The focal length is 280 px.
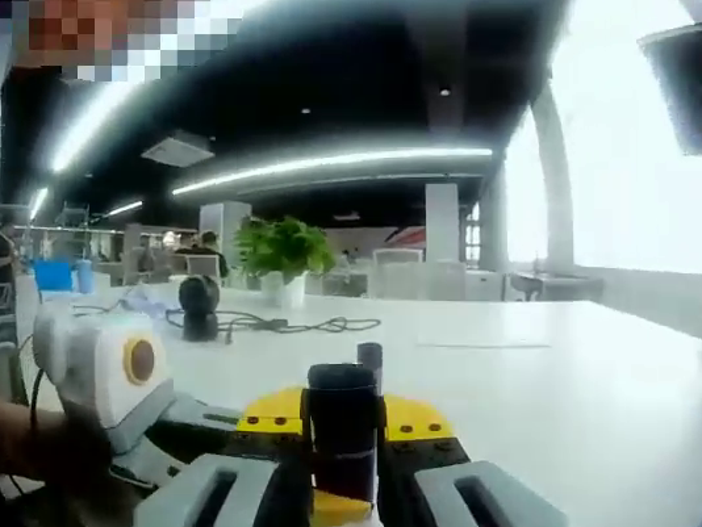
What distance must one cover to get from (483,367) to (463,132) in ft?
12.231

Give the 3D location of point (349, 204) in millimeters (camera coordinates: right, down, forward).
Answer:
(-35, -1073, 4988)

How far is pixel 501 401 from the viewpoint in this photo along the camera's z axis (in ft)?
0.919

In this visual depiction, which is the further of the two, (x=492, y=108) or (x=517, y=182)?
(x=517, y=182)

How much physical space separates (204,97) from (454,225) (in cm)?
426.8

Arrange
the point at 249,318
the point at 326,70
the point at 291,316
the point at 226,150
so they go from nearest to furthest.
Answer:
1. the point at 249,318
2. the point at 291,316
3. the point at 326,70
4. the point at 226,150

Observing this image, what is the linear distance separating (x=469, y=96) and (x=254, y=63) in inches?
89.84

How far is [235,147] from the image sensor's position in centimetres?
358.0

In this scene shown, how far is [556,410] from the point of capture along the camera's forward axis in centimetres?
22.6

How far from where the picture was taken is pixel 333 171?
449.0cm

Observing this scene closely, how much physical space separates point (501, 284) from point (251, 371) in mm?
2563

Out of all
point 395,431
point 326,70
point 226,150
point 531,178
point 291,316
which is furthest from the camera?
point 226,150

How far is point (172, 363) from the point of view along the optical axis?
37.0 cm

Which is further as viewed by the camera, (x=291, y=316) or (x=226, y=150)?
(x=226, y=150)

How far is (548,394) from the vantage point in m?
0.268

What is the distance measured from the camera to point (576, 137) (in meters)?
1.444

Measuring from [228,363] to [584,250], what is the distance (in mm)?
2200

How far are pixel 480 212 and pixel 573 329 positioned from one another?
189.56 inches

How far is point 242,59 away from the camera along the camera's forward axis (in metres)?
1.893

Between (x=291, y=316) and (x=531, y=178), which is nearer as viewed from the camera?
(x=291, y=316)

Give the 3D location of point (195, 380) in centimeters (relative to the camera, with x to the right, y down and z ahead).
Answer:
(-22.2, 16.7, 32.7)

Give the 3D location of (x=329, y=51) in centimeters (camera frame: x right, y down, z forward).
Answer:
(-19.7, -186.4, 193.2)

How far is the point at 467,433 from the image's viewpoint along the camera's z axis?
227mm
